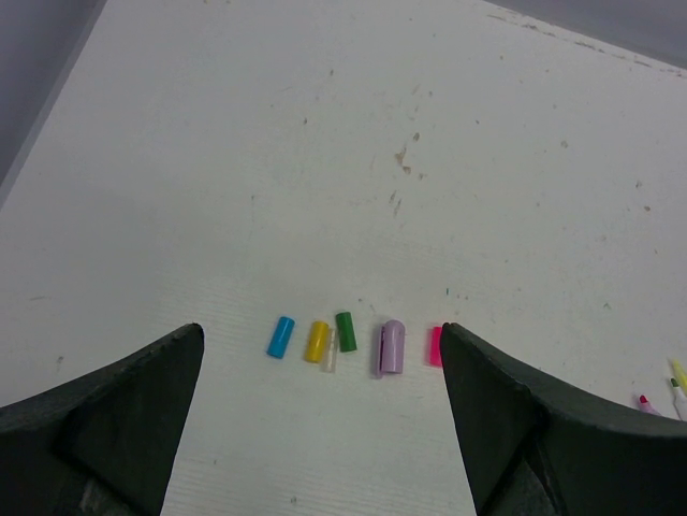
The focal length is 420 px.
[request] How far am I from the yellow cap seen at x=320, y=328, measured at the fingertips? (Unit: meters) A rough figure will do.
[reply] 0.18 m.
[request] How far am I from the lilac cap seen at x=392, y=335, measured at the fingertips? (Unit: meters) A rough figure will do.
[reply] 0.18 m.
